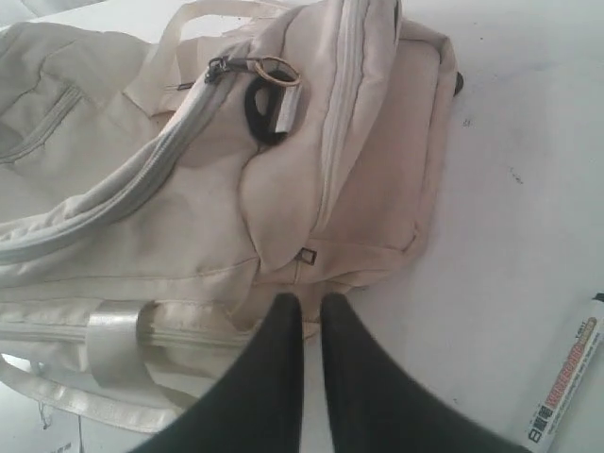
Measured from the camera, the spot at (44, 171) is 462 mm away.
Of the spot at (104, 78) and the spot at (345, 210), the lower depth value goes to the spot at (345, 210).
The spot at (141, 385) sits 269 mm from the camera.
Ranking the spot at (342, 292) and the spot at (108, 323) by depth, the farther comes out as the spot at (342, 292).
From where the picture was taken, the spot at (574, 307) is about 297 mm away.
Measured point to point, the spot at (104, 78) and the spot at (44, 171) are 119 mm apart.
